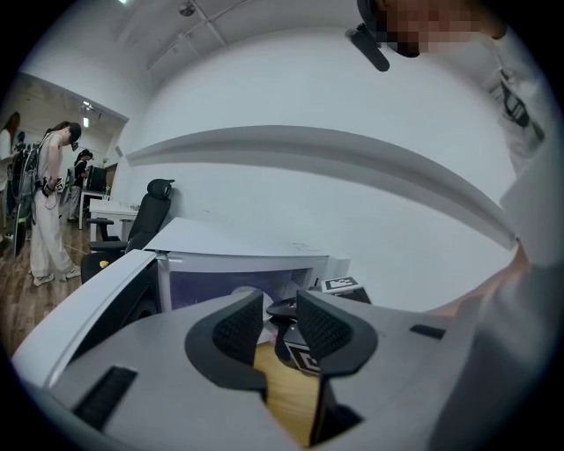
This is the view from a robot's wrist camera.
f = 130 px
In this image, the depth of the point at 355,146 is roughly 21.8in.
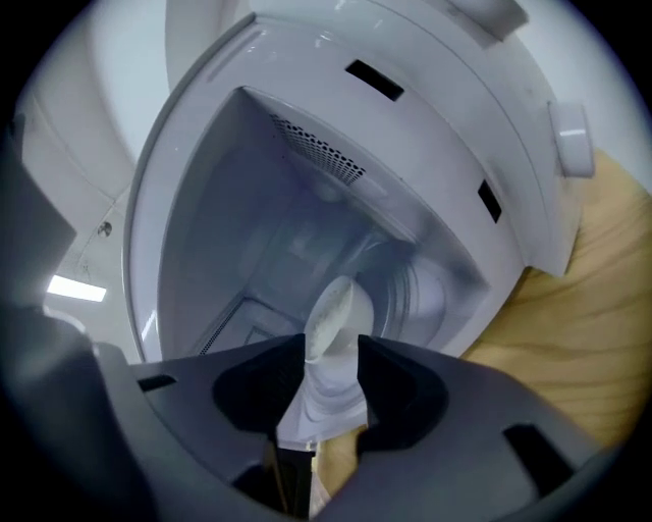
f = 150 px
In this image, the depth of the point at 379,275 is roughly 8.3in.
